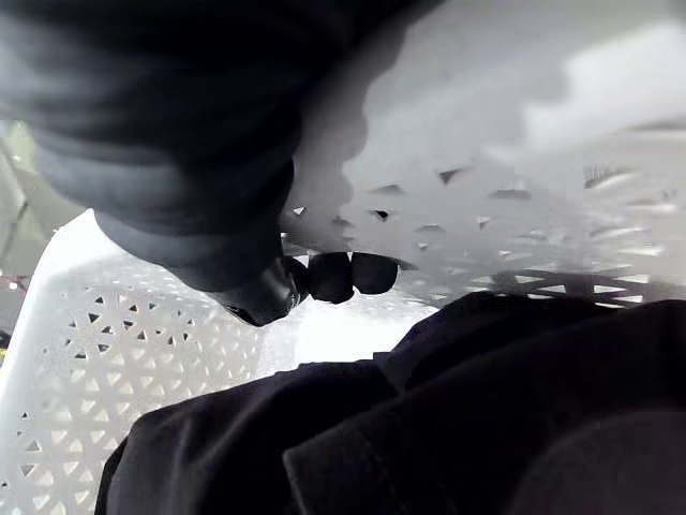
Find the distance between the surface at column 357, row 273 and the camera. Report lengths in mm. 100 millimeters
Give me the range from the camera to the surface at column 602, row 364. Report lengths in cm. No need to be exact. 6 centimeters
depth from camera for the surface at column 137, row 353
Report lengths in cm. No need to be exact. 19 centimeters
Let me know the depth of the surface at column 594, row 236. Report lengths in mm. 71 millimeters
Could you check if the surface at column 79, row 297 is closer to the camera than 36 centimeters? yes
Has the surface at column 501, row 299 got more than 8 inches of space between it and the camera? no
